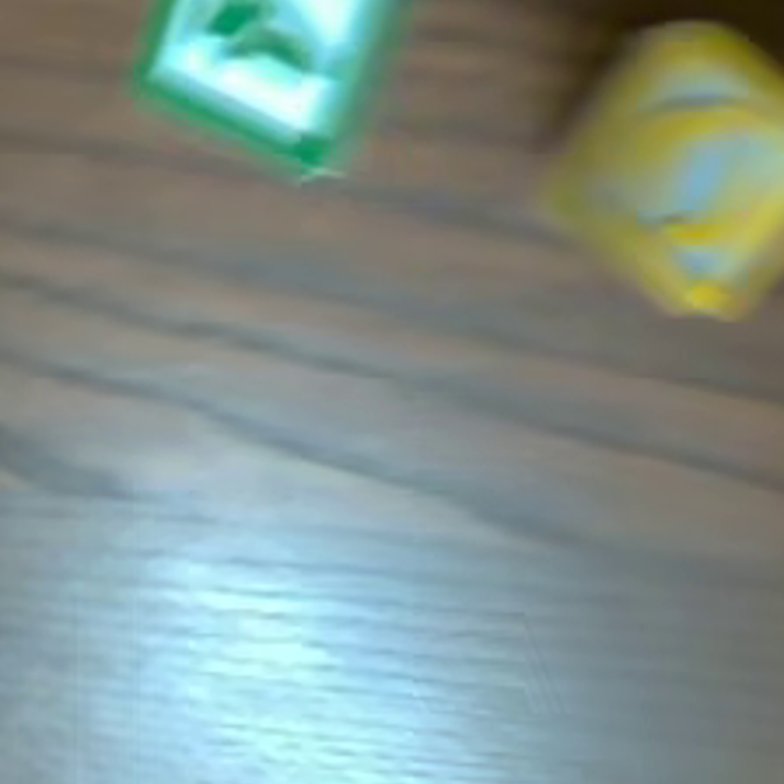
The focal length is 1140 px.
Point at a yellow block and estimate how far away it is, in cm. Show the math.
Location: (705, 176)
Edge pixels: (622, 270), (779, 73)
Apparent size = sqrt((779 - 622)**2 + (270 - 73)**2) = 252 px
Actual size ~ 3.3 cm
Distance from the camera = focal length * actual size / apparent size = 1140 * 3.3 / 252 = 14.9 cm
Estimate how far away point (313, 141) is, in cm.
15.9
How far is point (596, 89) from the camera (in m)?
0.181
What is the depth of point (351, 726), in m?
0.232
